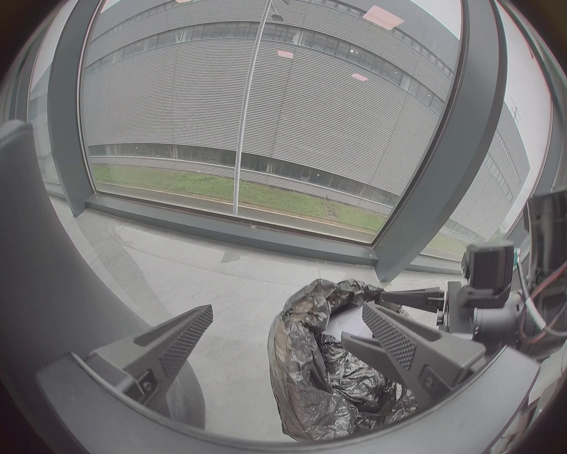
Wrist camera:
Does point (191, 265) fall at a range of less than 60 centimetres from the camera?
yes

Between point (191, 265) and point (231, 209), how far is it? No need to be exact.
roughly 23 centimetres

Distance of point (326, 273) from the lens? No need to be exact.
roughly 52 centimetres

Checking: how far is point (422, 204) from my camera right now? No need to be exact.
roughly 39 centimetres

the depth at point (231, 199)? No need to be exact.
roughly 53 centimetres

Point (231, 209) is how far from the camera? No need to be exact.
roughly 55 centimetres

